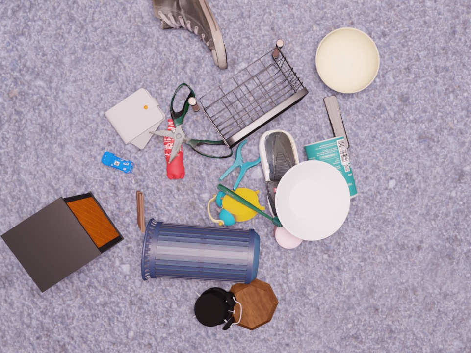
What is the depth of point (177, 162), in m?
1.039
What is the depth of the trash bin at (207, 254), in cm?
103.2
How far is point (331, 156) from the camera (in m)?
1.017
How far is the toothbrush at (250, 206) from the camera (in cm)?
102.7
